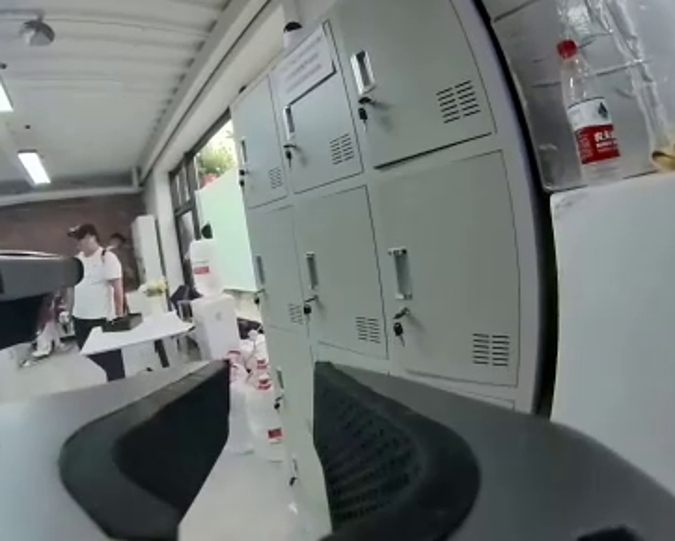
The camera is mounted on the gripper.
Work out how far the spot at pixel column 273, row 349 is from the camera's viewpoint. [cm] 109 cm.
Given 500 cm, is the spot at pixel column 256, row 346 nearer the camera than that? Yep.
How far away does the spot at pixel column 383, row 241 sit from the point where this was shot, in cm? 64 cm or so.
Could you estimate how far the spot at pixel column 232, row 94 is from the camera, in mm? Its depth is about 2112 mm.
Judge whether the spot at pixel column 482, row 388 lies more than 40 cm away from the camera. Yep.
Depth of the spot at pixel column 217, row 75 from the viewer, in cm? The spot at pixel column 217, row 75 sits about 182 cm away.
